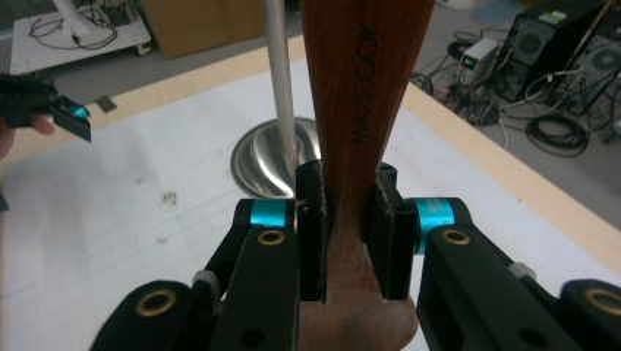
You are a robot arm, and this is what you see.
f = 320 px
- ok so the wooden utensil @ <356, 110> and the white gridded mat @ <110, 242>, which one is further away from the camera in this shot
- Depth comparison of the wooden utensil @ <356, 110> and the white gridded mat @ <110, 242>: the farther is the white gridded mat.
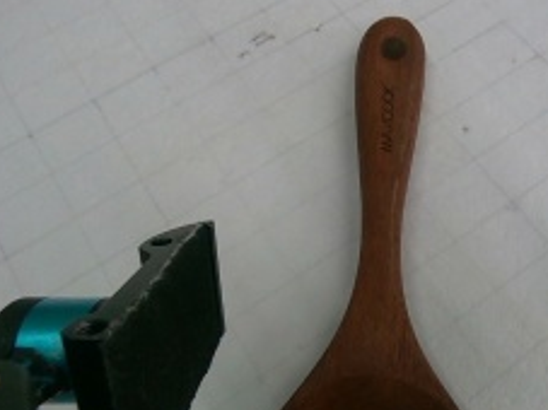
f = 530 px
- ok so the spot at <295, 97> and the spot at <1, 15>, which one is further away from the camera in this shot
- Depth comparison of the spot at <295, 97> and the spot at <1, 15>: the farther is the spot at <1, 15>.
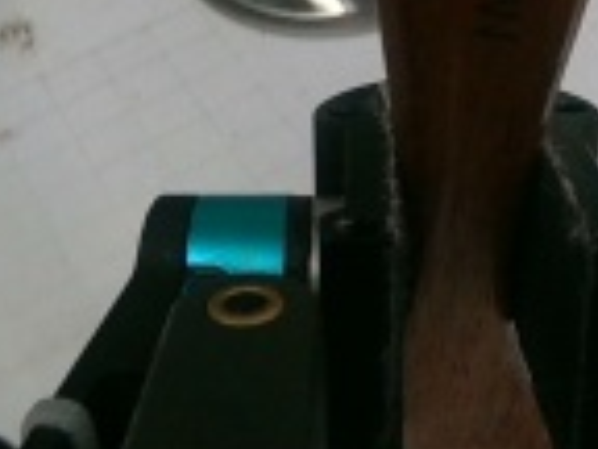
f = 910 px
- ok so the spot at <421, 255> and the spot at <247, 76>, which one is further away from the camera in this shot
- Depth comparison of the spot at <421, 255> and the spot at <247, 76>: the farther is the spot at <247, 76>.
